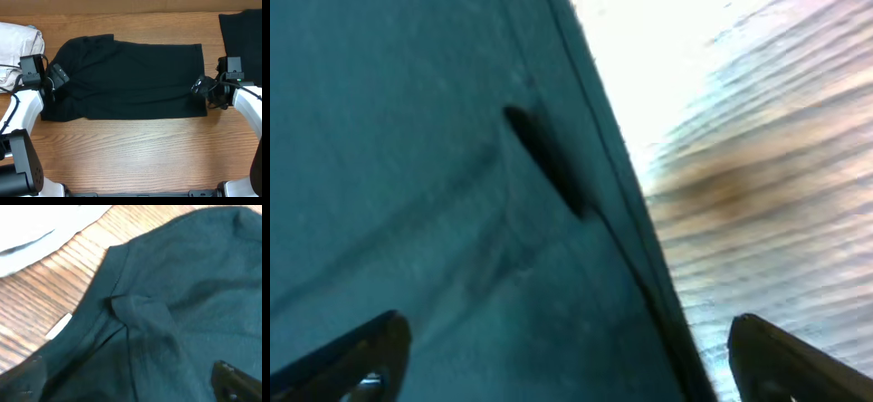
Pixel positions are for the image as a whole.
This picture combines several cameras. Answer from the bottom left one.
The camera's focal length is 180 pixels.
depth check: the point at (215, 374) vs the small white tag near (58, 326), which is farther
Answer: small white tag near (58, 326)
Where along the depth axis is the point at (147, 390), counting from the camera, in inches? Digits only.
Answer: 6.3
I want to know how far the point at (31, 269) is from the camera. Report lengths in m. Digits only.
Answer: 0.151
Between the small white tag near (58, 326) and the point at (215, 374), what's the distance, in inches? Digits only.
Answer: 4.9
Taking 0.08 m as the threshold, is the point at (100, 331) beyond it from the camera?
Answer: yes
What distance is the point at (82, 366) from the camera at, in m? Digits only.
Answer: 0.153
